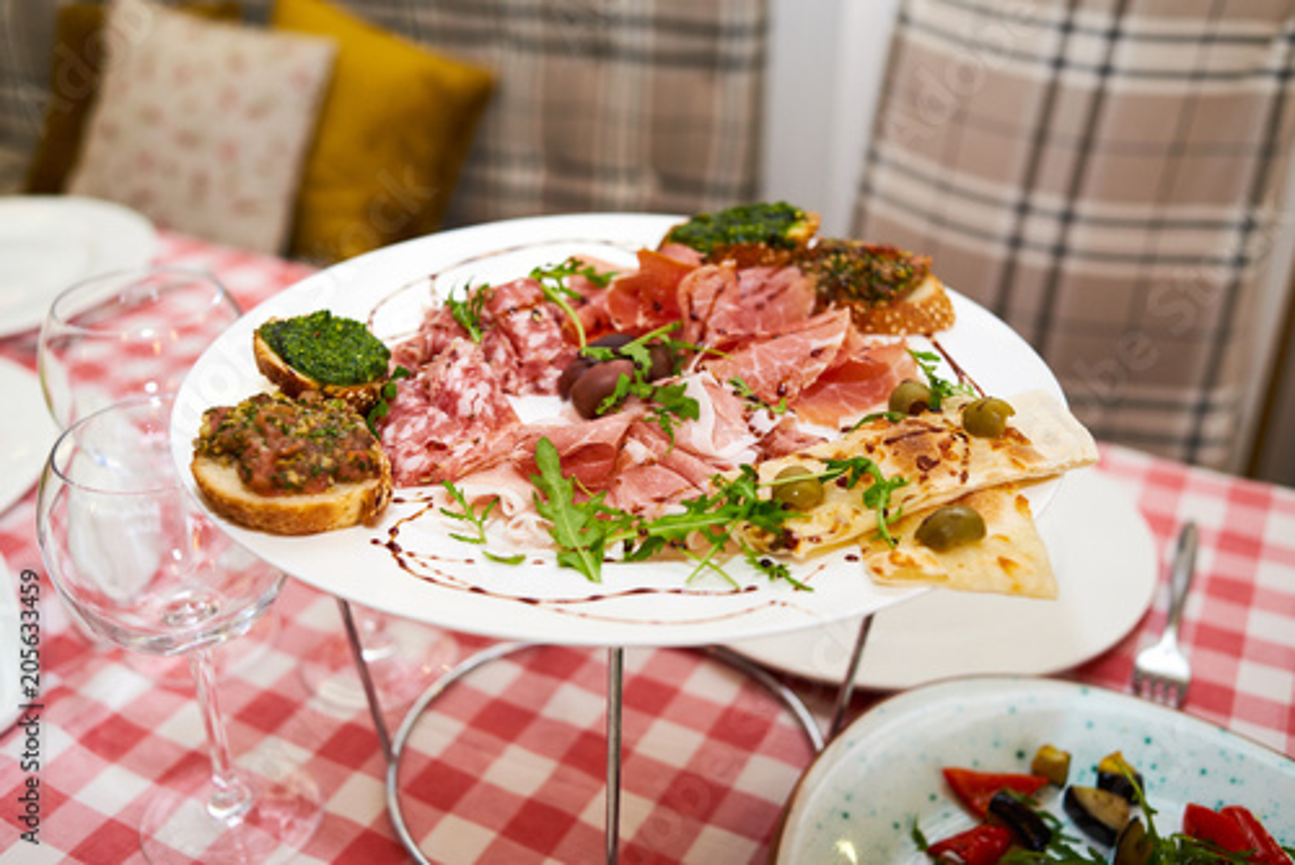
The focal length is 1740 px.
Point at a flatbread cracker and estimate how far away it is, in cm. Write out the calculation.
Position in the image: (928, 467)
Edges: (747, 532), (1078, 423)
Apparent span = sqrt((1078 - 747)^2 + (532 - 423)^2) = 348 px
Real span: about 13.2 cm
Depth = focal length * real span / apparent span = 1740 * 13.2 / 348 = 66.0 cm
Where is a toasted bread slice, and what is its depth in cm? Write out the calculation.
Position in the image: (291, 464)
Edges: (195, 451), (389, 480)
Apparent span = sqrt((389 - 195)^2 + (480 - 451)^2) = 196 px
Real span: about 7.1 cm
Depth = focal length * real span / apparent span = 1740 * 7.1 / 196 = 63.0 cm
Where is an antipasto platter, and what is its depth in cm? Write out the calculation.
Position in the image: (547, 573)
Edges: (174, 418), (1045, 503)
Apparent span = sqrt((1045 - 174)^2 + (503 - 418)^2) = 875 px
Real span: about 30.8 cm
Depth = focal length * real span / apparent span = 1740 * 30.8 / 875 = 61.2 cm
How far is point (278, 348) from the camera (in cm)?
69.4
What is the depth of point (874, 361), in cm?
73.4
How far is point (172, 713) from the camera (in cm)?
78.1
